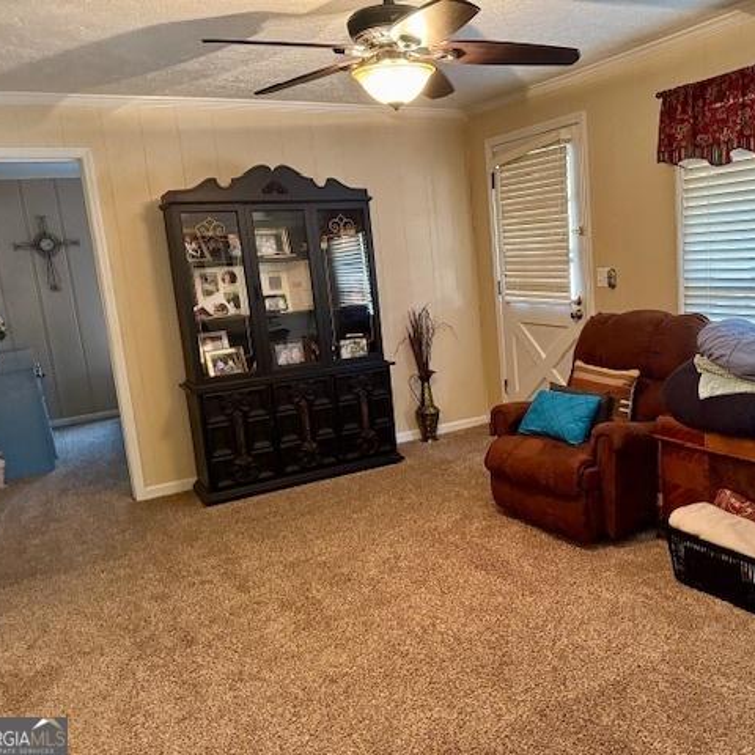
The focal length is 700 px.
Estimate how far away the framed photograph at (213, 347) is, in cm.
435.4
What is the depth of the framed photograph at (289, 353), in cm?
456.6
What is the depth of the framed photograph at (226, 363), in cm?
437.5
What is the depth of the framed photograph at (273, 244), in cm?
448.8
